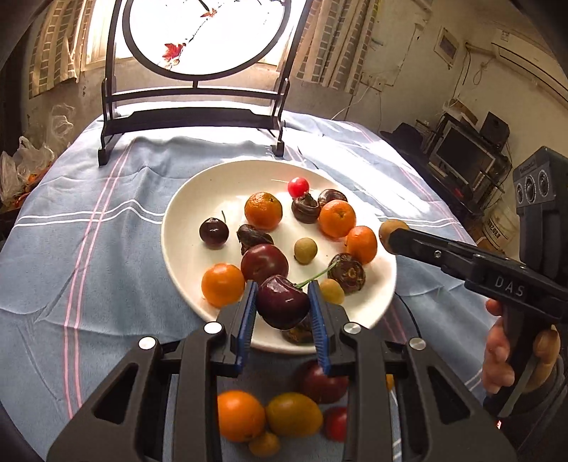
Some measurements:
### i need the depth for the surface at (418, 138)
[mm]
The surface at (418, 138) sits 1046 mm from the camera.

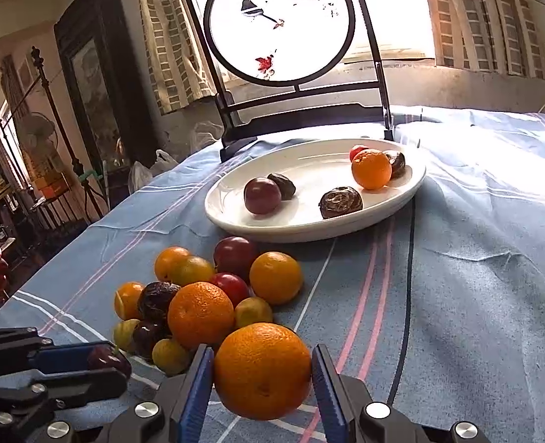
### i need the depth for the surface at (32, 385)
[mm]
The surface at (32, 385) sits 99 mm from the camera.

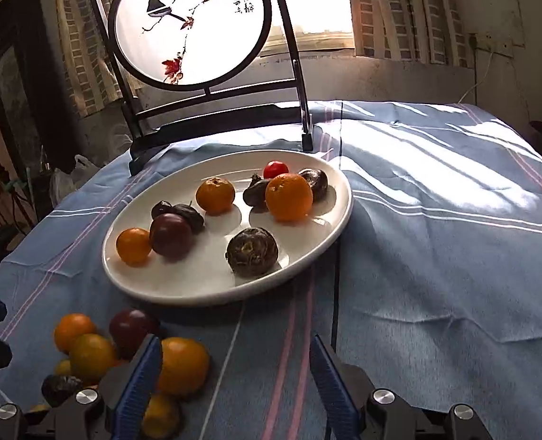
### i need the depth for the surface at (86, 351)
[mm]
The surface at (86, 351) sits 157 mm from the camera.

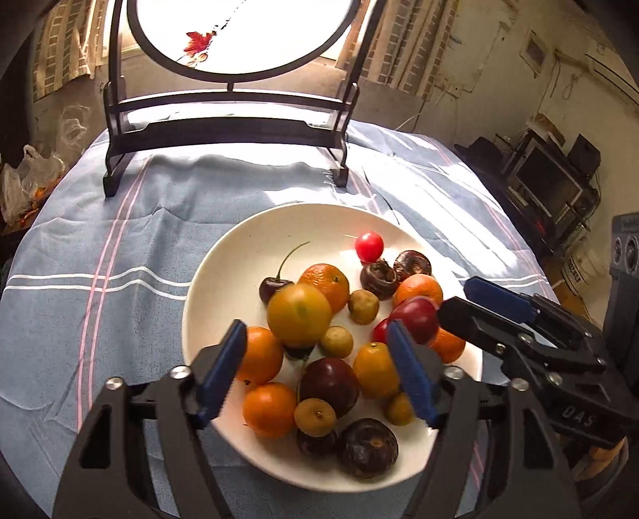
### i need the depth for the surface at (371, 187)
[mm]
The surface at (371, 187) sits 368 mm from the camera.

